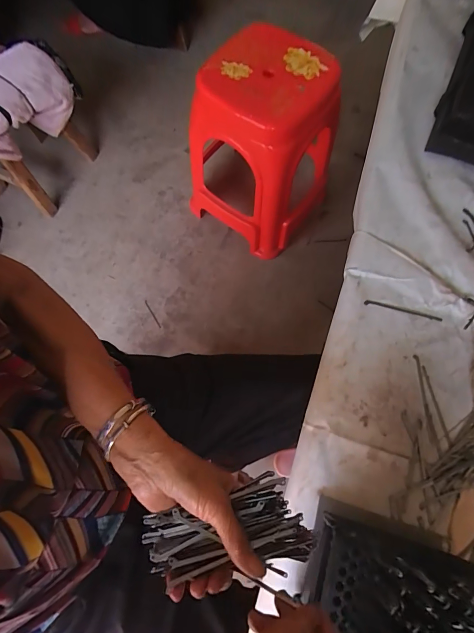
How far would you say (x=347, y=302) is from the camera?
1.545 ft

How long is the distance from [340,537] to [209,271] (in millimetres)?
921

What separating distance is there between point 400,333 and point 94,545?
17.86 inches

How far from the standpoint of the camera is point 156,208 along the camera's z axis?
1.252 m

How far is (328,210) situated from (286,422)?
89.0 cm

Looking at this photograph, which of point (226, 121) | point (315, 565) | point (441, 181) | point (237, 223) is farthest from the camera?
point (237, 223)

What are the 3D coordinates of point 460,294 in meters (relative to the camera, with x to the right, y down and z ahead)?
(0.316, -0.032, 0.472)

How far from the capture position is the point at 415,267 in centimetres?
48.1

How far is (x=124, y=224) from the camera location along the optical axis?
48.20 inches

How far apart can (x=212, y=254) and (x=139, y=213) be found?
1.020 ft

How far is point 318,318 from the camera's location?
103.2 centimetres

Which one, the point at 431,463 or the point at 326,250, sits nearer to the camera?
the point at 431,463

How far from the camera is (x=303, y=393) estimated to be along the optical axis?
49.8cm

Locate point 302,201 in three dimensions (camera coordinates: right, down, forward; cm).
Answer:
(21.5, -37.5, 108.5)

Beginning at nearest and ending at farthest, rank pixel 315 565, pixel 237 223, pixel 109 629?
pixel 315 565 → pixel 109 629 → pixel 237 223

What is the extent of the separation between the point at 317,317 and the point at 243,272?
0.280m

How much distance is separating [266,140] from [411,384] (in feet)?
2.011

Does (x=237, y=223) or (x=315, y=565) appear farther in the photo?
(x=237, y=223)

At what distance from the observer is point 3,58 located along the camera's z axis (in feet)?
3.233

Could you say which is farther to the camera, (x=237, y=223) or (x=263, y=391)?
(x=237, y=223)

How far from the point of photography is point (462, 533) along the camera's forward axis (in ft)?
1.273

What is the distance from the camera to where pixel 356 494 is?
39.8cm

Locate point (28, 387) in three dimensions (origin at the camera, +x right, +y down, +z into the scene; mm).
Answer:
(-173, 59, 276)
